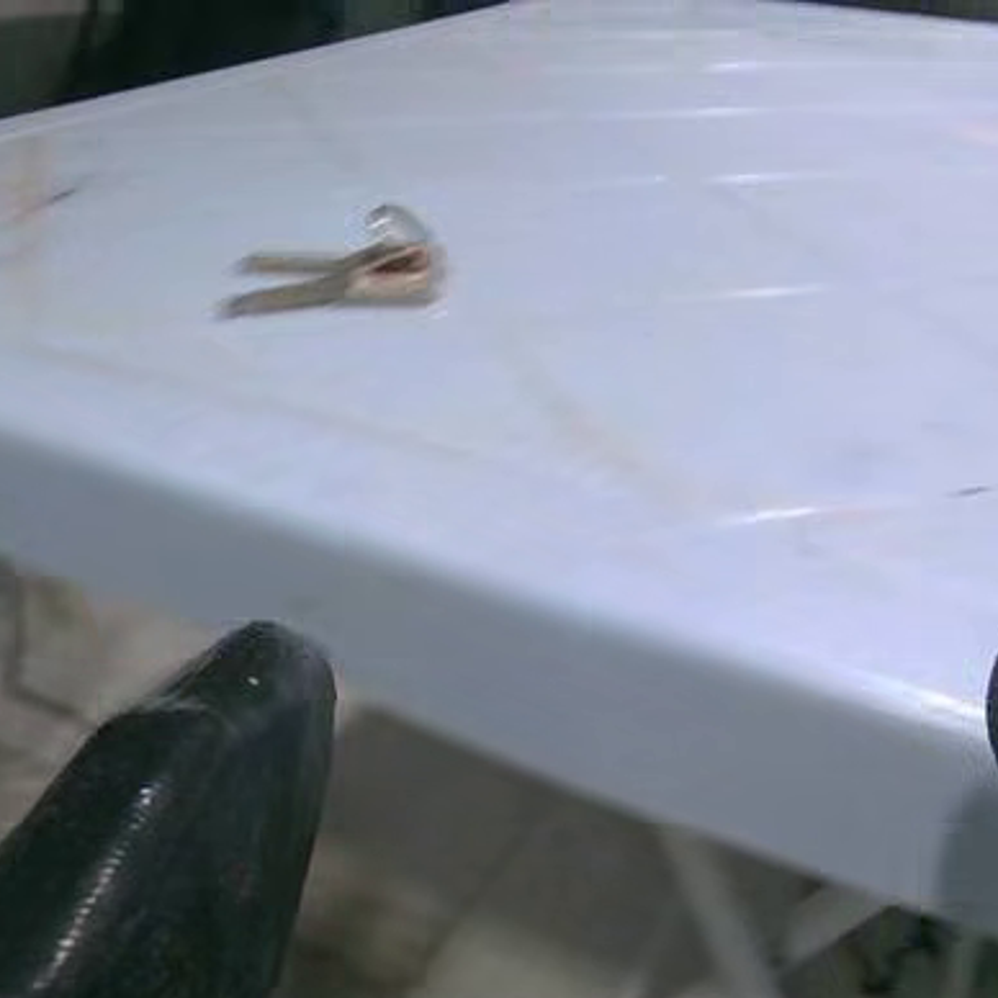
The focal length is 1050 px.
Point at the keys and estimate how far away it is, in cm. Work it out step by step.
Location: (340, 268)
Edges: (242, 265), (440, 252)
Span in the image = √((440 − 242)² + (265 − 252)²) = 198 px
True span ≈ 5.3 cm
Depth = focal length × true span ÷ span in the image = 1050 × 5.3 ÷ 198 = 28.1 cm
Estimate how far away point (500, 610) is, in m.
0.174
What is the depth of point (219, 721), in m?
0.076
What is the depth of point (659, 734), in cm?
17.0
